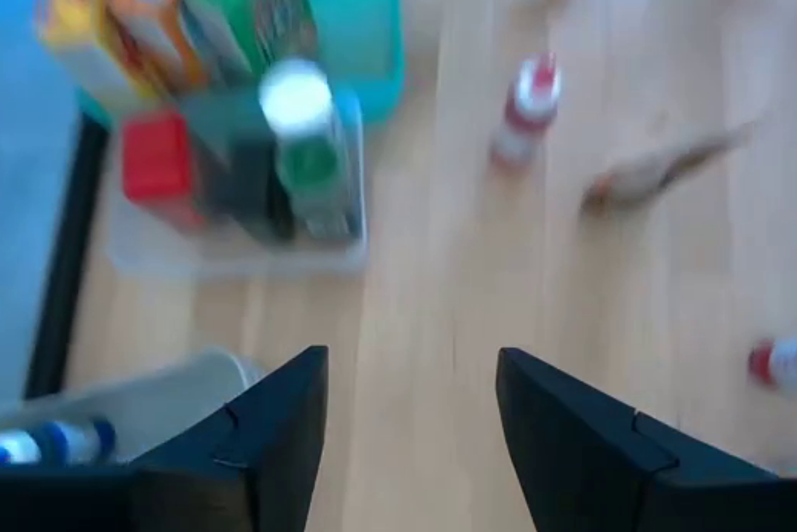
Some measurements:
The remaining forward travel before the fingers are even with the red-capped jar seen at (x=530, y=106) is 24.5 cm.
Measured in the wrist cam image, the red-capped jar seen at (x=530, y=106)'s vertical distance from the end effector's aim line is 5.2 cm up.
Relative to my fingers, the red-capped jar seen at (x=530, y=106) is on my right.
